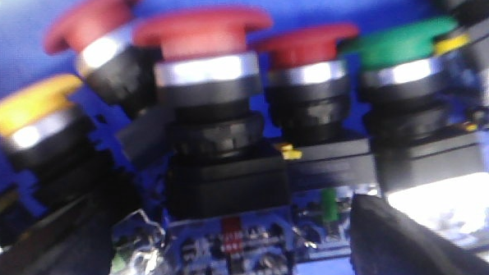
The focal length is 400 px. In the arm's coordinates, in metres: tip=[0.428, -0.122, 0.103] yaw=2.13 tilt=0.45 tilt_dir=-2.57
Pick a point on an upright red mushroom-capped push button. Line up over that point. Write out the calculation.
Upright red mushroom-capped push button: pixel (201, 38)
Spot straight below the gripper: (225, 247)
Error right in the image: about -0.009 m
Error up in the image: about 0.054 m
Image right, in the arm's axes = (cos(yaw), sin(yaw)) = (cos(2.13), sin(2.13)) = (-0.531, 0.848)
Image up, in the arm's axes = (-sin(yaw), cos(yaw)) = (-0.848, -0.531)
Move = error right * image right + error up * image up = -0.009 * (-0.531, 0.848) + 0.054 * (-0.848, -0.531) = (-0.041, -0.036) m
Target = tip + move = (0.428, -0.122) + (-0.041, -0.036) = (0.387, -0.158) m
Length of the move = sqrt((-0.041)^2 + (-0.036)^2) = 0.055 m
Lined up already (within 0.02 m)? 0.055 >= 0.02, so no
